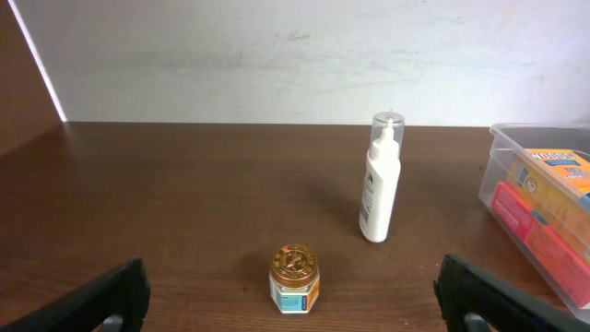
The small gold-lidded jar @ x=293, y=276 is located 16.2 cm from the end effector's fingertips.
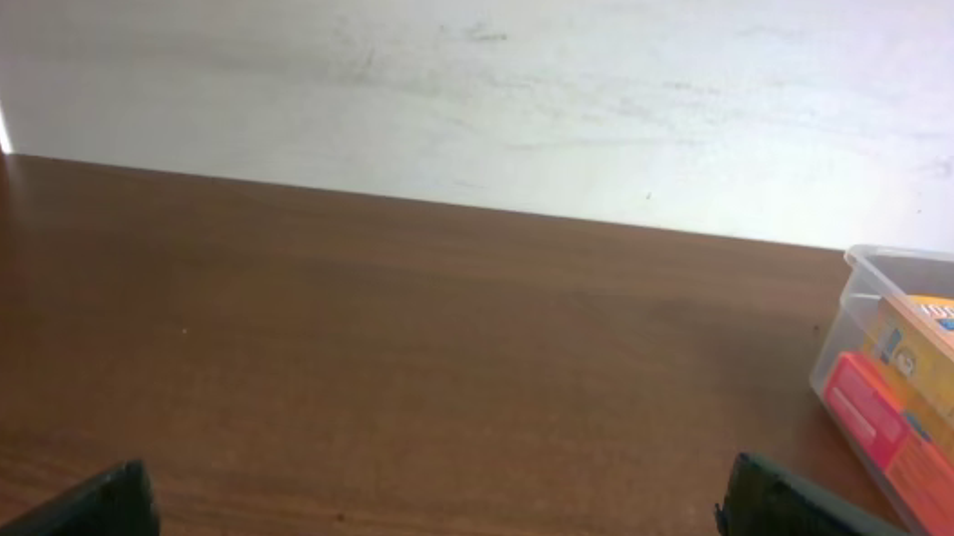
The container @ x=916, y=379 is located 34.7 cm from the end effector's fingertips.
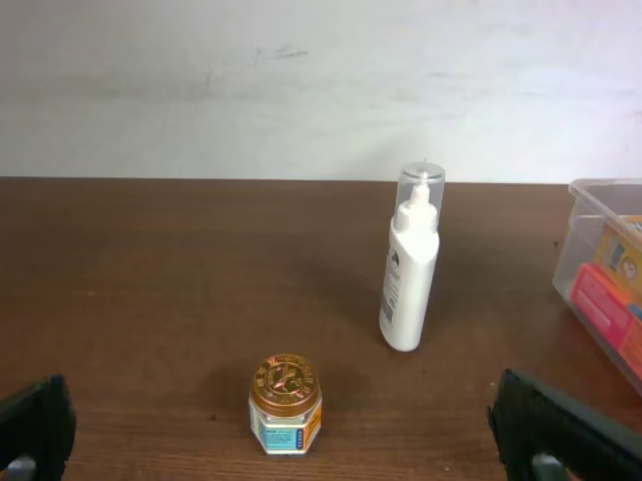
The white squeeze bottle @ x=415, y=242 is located 22.1 cm from the end effector's fingertips.
